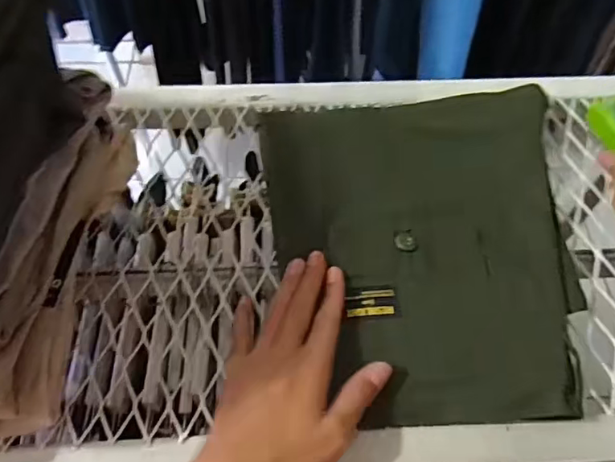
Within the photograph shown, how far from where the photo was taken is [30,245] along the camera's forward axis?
373mm

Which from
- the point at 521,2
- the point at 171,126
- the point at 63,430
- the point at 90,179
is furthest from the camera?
the point at 521,2

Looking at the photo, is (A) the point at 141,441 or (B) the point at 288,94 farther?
(B) the point at 288,94

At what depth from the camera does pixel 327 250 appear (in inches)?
18.13

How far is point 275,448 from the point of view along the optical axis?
13.64 inches

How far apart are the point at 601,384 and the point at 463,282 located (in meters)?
0.13

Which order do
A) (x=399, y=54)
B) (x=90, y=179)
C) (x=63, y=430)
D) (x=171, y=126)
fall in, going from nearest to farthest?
1. (x=63, y=430)
2. (x=90, y=179)
3. (x=171, y=126)
4. (x=399, y=54)

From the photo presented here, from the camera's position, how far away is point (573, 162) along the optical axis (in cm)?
53.5

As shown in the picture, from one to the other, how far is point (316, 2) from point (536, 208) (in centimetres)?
97.4

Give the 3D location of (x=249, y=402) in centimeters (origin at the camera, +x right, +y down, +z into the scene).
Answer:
(-4.0, 11.8, 37.5)

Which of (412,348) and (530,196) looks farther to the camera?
(530,196)

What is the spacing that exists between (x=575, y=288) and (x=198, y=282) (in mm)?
319

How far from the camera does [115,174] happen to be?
0.50 m

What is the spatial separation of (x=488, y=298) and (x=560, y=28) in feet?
3.90

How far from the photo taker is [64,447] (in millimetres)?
401

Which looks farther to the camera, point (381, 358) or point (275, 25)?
point (275, 25)

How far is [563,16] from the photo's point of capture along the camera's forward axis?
1.33 meters

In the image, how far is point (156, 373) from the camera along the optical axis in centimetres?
42.8

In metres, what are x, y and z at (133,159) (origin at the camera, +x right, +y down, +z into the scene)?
(-0.168, -0.069, 0.531)

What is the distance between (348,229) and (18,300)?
0.26 meters

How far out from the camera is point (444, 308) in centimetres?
43.7

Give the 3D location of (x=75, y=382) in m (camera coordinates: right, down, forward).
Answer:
(-0.173, 0.113, 0.411)

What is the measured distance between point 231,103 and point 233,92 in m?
0.01
